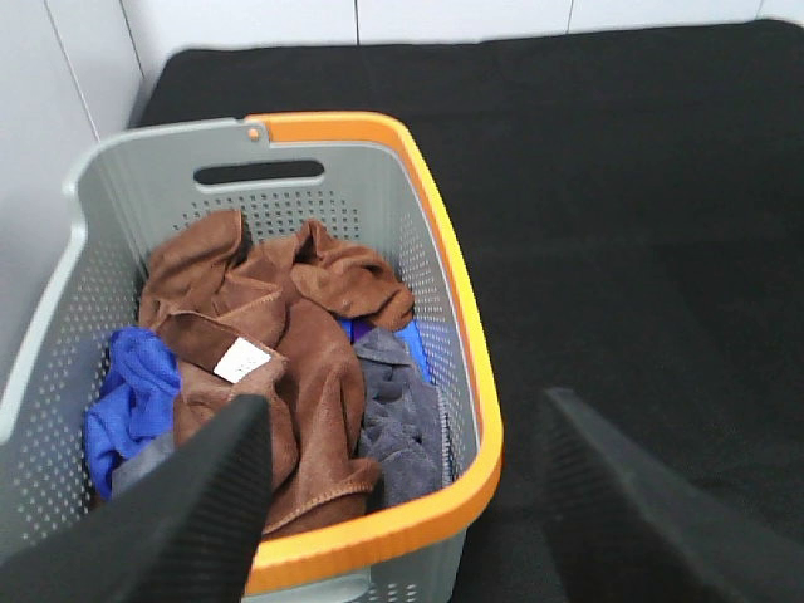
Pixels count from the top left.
**What planar nudge makes the fingers point straight at the grey cloth near <410, 460> (cm)?**
1.0 cm to the right, then 17.1 cm down

**Could you tell me how far to the left or right the blue cloth near <132, 383> is from the fingers (cm)?**
19.0 cm to the left

**How far to the left or right of where the gripper is pointing is the towel near <290, 341> (cm)?**
8.0 cm to the left

**L/R offset to the small white tag near <241, 363> from the tips (cm)?**
10.1 cm to the left

